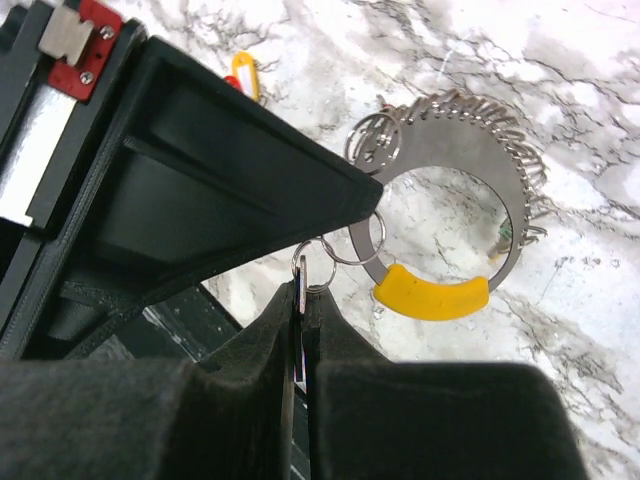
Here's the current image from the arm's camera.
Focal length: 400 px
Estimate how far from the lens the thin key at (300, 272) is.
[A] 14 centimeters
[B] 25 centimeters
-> [A]
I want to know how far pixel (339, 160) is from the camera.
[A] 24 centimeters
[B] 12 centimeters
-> [B]
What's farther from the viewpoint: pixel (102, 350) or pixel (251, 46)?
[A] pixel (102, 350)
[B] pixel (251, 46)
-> [A]
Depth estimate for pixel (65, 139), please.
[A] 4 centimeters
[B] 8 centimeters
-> [B]
